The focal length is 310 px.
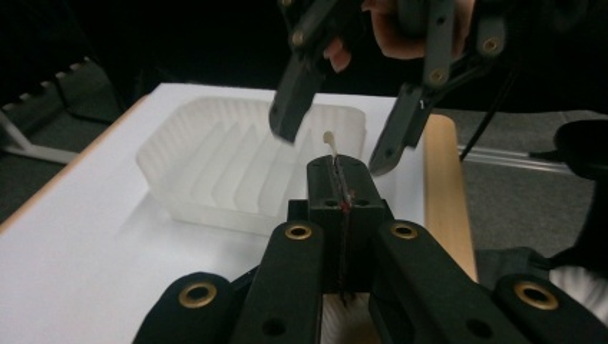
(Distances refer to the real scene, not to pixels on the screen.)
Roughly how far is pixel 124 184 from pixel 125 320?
20.1cm

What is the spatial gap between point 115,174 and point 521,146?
1.48 meters

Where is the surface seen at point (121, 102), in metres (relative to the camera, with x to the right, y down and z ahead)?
(-0.889, -0.339, 1.502)

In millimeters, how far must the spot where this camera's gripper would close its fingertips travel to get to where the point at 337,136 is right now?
280

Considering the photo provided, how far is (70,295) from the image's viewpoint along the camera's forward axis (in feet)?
1.05

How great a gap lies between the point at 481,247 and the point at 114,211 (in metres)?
1.03

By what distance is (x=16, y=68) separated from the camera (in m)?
1.79

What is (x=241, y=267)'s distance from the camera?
1.082ft

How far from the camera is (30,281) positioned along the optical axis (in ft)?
1.10

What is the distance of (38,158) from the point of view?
58.82 inches

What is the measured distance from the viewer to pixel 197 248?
349 millimetres

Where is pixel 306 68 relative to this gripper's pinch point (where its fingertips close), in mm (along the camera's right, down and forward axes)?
(-9, -58, 38)

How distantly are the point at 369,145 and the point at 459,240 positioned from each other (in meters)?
0.17

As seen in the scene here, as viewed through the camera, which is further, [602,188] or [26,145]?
[26,145]

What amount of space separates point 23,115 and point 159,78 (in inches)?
39.88

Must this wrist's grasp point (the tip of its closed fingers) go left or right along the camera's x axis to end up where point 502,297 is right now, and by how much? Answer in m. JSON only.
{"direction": "right", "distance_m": 0.027}

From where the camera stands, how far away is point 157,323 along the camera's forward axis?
0.168 ft

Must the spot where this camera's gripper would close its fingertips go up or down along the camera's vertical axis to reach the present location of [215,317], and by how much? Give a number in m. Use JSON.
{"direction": "down", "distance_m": 0.017}

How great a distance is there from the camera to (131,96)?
1516 mm

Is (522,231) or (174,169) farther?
(522,231)

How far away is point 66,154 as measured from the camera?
1486 millimetres

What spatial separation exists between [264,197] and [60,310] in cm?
23.3

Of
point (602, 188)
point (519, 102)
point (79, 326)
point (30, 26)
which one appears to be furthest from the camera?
point (30, 26)

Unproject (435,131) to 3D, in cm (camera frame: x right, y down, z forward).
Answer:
(20.7, -6.5, 49.2)

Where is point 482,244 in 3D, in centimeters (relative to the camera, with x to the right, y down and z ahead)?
(58.2, 23.6, 101.0)

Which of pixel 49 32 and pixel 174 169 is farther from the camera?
pixel 49 32

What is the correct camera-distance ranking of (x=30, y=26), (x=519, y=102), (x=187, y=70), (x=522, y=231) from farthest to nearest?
(x=30, y=26)
(x=187, y=70)
(x=519, y=102)
(x=522, y=231)
